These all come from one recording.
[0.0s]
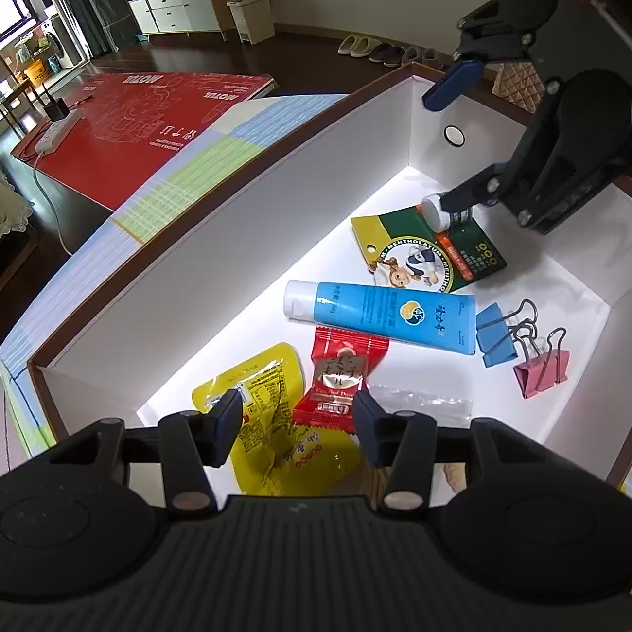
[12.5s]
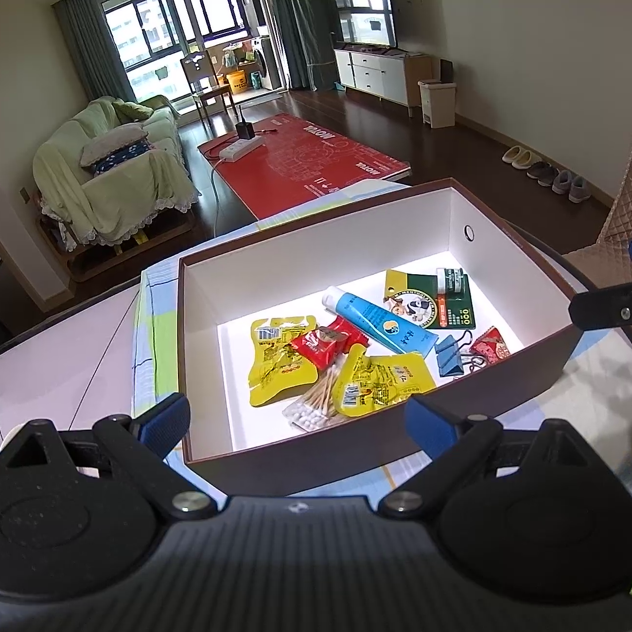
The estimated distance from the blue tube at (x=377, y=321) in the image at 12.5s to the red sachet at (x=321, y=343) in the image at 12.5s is 7.1 cm.
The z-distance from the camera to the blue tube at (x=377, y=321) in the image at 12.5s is 40.1 cm.
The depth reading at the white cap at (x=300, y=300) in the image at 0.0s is 25.2 cm.
